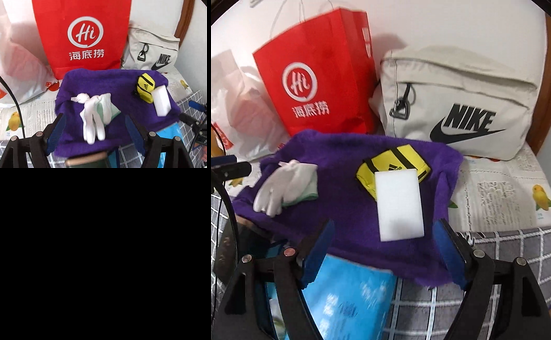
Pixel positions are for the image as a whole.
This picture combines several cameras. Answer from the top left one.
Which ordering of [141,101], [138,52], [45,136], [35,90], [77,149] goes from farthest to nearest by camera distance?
[138,52] → [141,101] → [35,90] → [77,149] → [45,136]

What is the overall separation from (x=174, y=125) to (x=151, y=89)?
147mm

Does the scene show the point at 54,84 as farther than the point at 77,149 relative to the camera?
Yes

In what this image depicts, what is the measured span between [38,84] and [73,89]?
0.110 m

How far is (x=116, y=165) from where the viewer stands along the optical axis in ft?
0.533

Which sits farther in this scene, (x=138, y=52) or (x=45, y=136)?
(x=138, y=52)

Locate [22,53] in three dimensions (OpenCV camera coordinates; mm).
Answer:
(-193, -78, 161)

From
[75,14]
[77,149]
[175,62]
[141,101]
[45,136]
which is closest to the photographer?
[45,136]

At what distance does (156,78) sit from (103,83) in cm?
20.4

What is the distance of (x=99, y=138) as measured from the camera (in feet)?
0.573

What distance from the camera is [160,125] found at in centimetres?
20.9

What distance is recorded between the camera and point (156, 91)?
239mm

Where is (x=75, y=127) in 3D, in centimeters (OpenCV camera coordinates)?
(-6.3, 10.1, 20.0)

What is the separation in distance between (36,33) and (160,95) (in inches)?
17.79

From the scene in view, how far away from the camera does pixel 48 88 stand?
275mm

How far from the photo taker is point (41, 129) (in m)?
0.193

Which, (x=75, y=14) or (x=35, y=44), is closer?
(x=75, y=14)

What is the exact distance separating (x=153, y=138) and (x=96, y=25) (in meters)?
0.231

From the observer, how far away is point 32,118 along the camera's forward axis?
8.07 inches

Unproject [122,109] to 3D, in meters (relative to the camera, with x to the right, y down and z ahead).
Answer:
(0.054, 0.070, 0.254)

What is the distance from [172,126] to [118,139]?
144 millimetres

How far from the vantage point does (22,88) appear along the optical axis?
179 millimetres

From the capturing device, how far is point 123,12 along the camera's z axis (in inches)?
7.09
